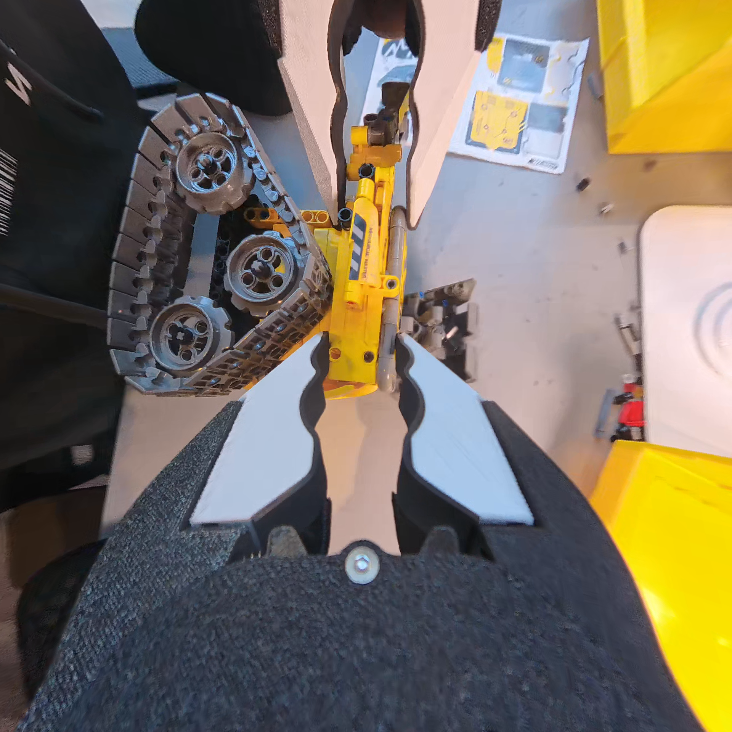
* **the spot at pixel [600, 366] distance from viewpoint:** 26.4 centimeters
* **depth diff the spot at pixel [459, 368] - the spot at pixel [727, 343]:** -6.4 centimeters
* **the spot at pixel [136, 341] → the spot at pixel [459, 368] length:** 16.8 centimeters
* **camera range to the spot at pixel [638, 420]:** 25.7 centimeters
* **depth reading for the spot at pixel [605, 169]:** 27.7 centimeters
